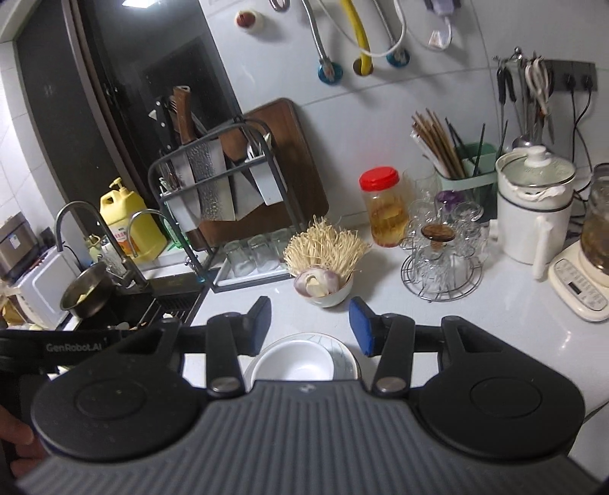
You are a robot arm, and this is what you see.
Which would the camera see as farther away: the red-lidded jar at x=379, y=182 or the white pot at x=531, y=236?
the red-lidded jar
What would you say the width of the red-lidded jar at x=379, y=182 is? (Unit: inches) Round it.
3 in
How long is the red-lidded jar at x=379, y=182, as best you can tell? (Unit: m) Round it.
0.19 m
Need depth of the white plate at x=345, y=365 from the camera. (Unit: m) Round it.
0.38 m
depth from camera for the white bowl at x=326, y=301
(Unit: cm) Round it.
51 cm
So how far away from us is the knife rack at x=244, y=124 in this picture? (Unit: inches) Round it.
19 in
